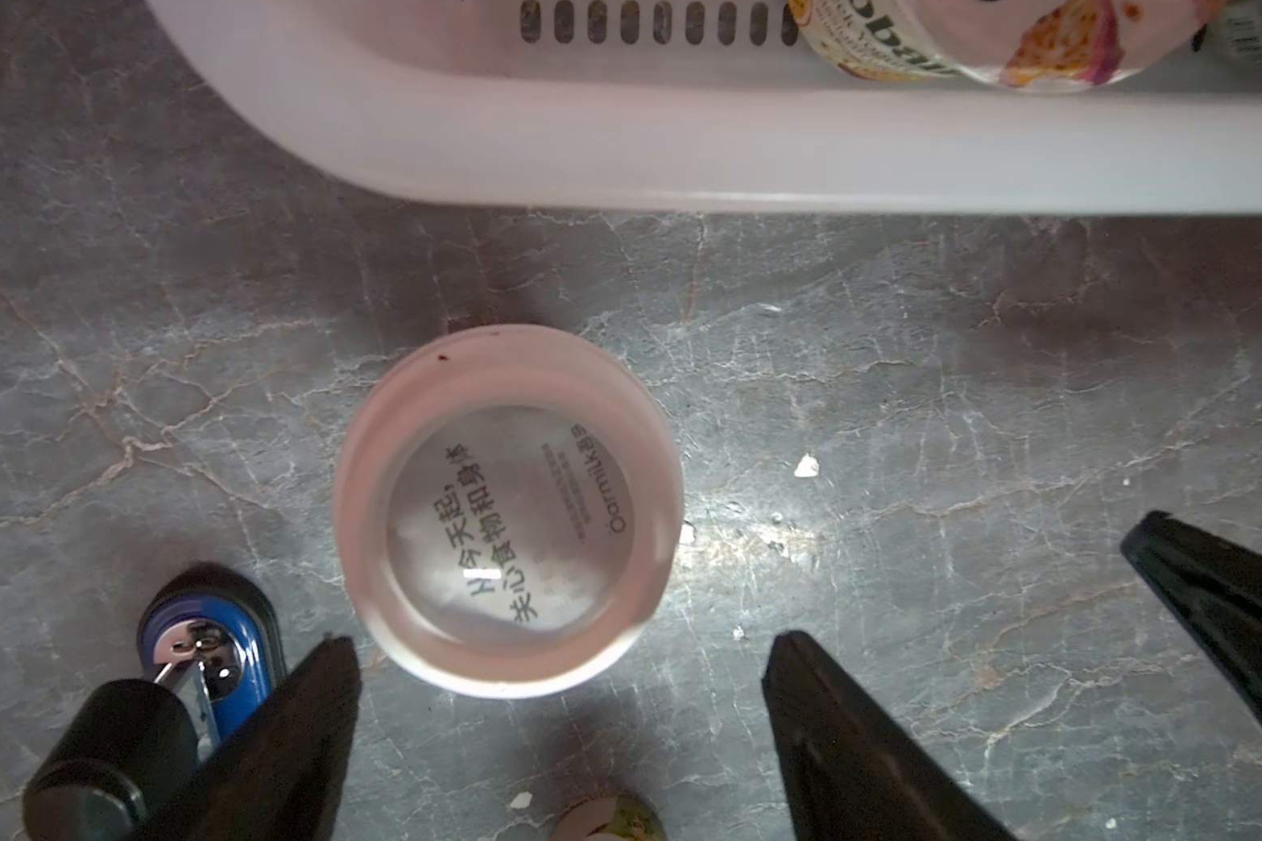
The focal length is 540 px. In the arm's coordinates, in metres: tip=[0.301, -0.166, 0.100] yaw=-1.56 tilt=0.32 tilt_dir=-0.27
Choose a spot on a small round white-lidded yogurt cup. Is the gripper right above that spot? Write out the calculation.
Small round white-lidded yogurt cup: pixel (507, 511)
Where the gripper would land: (557, 601)
Offset right in the picture ≈ -0.010 m
Offset up in the picture ≈ 0.016 m
Picture right, in the arm's axes = (cos(yaw), sin(yaw)) = (cos(-1.56), sin(-1.56)) = (0.011, -1.000)
Picture up, in the arm's axes = (-sin(yaw), cos(yaw)) = (1.000, 0.011)
Move = offset right × picture right + offset up × picture up = -0.010 × (0.011, -1.000) + 0.016 × (1.000, 0.011) = (0.016, 0.010) m
Goal = tip + move = (0.301, -0.166) + (0.016, 0.010) = (0.317, -0.156) m
Length of the move = √(0.016² + 0.010²) = 0.019 m
Lined up (within 0.02 m)? 0.019 < 0.02, so yes
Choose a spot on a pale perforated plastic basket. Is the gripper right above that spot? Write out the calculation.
Pale perforated plastic basket: pixel (632, 159)
Where the gripper would land: (557, 601)
Offset right in the picture ≈ 0.007 m
Offset up in the picture ≈ 0.076 m
Picture right, in the arm's axes = (cos(yaw), sin(yaw)) = (cos(-1.56), sin(-1.56)) = (0.011, -1.000)
Picture up, in the arm's axes = (-sin(yaw), cos(yaw)) = (1.000, 0.011)
Move = offset right × picture right + offset up × picture up = 0.007 × (0.011, -1.000) + 0.076 × (1.000, 0.011) = (0.076, -0.006) m
Goal = tip + move = (0.301, -0.166) + (0.076, -0.006) = (0.377, -0.172) m
Length of the move = √(0.076² + (-0.006)²) = 0.076 m
Lined up (within 0.02 m)? 0.076 ≥ 0.02, so no
